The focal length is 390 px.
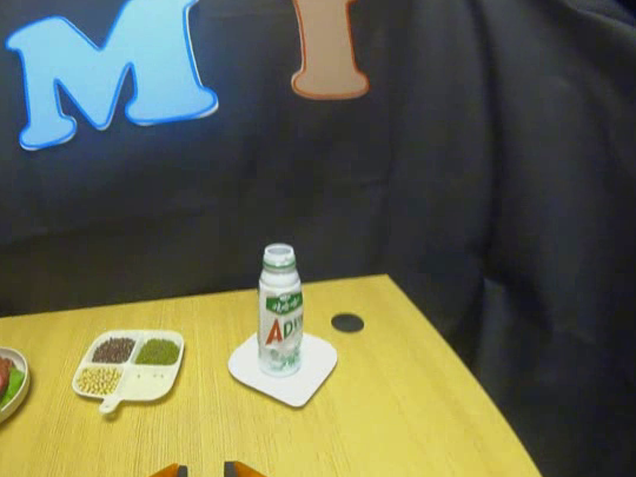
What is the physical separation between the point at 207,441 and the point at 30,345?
0.416 metres

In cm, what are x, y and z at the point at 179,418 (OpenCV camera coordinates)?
(-16.3, 25.3, 40.3)

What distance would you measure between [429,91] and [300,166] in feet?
1.114

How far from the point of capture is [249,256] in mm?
737

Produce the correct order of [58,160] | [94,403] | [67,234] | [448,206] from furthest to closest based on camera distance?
1. [448,206]
2. [67,234]
3. [58,160]
4. [94,403]

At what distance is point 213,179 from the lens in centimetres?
66.9

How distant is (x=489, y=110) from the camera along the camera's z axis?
755 millimetres

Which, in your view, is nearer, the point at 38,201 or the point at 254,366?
the point at 254,366

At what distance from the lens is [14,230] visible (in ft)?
1.859

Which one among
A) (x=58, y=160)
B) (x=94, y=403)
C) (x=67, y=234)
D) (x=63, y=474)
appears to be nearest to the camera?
(x=63, y=474)

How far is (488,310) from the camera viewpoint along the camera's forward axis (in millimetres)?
821

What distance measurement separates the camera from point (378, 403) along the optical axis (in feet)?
1.492

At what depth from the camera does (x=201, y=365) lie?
1.684 feet

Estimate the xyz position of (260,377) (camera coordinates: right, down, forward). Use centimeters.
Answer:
(-7.2, 21.3, 48.4)

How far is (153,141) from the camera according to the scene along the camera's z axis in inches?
24.05

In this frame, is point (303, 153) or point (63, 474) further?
point (303, 153)

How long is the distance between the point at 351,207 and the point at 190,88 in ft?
1.280

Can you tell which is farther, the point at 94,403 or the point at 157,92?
the point at 157,92

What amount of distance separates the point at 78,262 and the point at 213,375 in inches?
15.10

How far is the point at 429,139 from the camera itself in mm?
764

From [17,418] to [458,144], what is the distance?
0.982 metres

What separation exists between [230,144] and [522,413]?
0.842 m

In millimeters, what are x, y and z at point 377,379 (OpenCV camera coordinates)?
(92, 217, 503)
